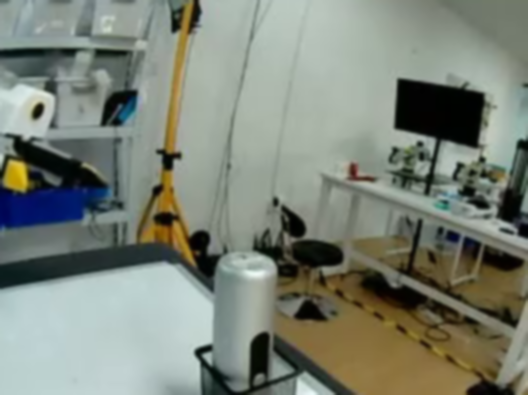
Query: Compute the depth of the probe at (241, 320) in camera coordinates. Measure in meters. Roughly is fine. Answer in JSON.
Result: {"estimate_m": 0.3}
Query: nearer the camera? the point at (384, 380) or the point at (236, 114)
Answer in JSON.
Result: {"estimate": "point at (384, 380)"}
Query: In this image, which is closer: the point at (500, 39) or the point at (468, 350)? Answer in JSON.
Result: {"estimate": "point at (468, 350)"}
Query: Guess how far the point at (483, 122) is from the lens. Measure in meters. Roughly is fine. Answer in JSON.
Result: {"estimate_m": 2.2}
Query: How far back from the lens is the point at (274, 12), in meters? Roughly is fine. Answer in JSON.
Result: {"estimate_m": 2.7}
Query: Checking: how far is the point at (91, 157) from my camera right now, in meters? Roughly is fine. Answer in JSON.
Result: {"estimate_m": 2.3}
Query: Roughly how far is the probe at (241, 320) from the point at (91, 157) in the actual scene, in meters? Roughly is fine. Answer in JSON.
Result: {"estimate_m": 2.2}
